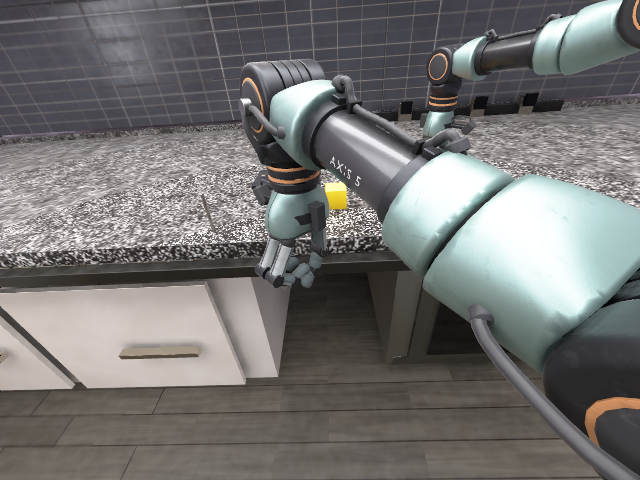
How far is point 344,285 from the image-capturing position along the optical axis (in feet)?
5.612

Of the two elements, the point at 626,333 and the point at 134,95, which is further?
the point at 134,95

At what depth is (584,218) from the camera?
102mm

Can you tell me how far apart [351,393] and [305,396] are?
20.0 centimetres

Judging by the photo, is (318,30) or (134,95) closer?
(318,30)

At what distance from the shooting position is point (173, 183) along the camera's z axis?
34.52 inches

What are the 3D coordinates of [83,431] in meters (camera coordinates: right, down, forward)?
(-0.974, 0.789, 1.100)

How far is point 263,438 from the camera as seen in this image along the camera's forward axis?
1040 millimetres

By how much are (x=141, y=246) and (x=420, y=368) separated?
47.99 inches

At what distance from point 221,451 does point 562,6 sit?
7.929 ft

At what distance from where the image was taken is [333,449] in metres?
0.997

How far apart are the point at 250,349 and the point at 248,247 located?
67.3 centimetres

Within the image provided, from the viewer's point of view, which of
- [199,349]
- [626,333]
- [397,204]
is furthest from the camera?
[199,349]

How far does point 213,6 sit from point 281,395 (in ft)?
5.916

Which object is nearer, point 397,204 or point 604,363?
point 604,363

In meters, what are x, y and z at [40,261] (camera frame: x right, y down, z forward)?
(-0.621, 0.048, 0.593)

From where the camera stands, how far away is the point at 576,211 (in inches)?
4.07

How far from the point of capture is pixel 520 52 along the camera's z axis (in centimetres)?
43.5

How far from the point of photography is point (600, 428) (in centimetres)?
8.4

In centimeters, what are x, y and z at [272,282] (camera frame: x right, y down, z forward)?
(-5.7, 5.1, 32.0)

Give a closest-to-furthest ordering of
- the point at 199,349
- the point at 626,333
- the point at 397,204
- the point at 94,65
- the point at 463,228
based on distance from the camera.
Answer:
1. the point at 626,333
2. the point at 463,228
3. the point at 397,204
4. the point at 199,349
5. the point at 94,65

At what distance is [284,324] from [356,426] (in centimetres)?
55.8

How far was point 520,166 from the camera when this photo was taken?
81.3 centimetres
